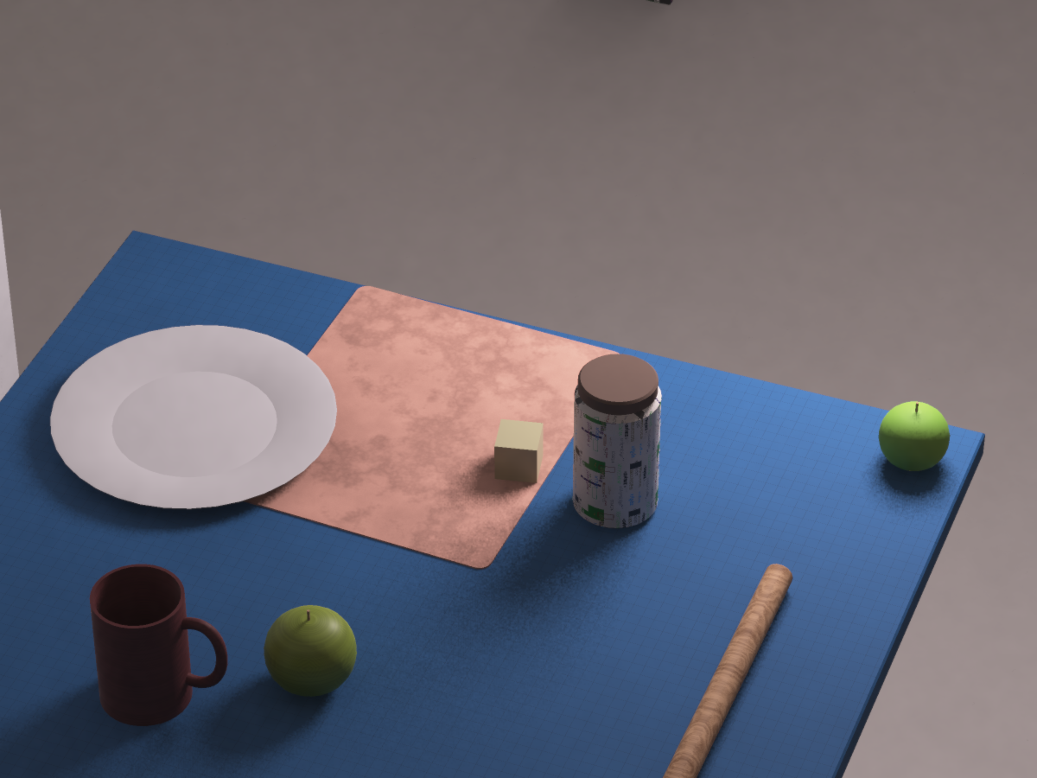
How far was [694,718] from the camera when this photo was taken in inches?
116.92

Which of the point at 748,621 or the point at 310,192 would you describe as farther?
the point at 310,192

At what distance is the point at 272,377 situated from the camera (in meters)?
3.33

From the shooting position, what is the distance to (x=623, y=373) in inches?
122.92

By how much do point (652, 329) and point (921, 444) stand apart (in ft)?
4.90

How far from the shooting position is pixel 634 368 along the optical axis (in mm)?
3127

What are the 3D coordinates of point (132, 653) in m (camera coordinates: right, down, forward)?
(-0.317, 0.217, 2.941)

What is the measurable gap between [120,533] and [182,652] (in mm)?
238

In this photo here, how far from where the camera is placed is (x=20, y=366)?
4.62 metres

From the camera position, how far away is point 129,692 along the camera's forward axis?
2.97 m

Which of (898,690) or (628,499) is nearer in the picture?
(628,499)

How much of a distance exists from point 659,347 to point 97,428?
4.903ft

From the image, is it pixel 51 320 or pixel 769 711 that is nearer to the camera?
pixel 769 711

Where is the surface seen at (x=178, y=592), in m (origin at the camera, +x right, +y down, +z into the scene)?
(-0.282, 0.169, 2.973)

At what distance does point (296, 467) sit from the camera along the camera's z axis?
3226 millimetres

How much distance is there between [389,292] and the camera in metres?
3.45

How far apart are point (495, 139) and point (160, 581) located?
2108 mm
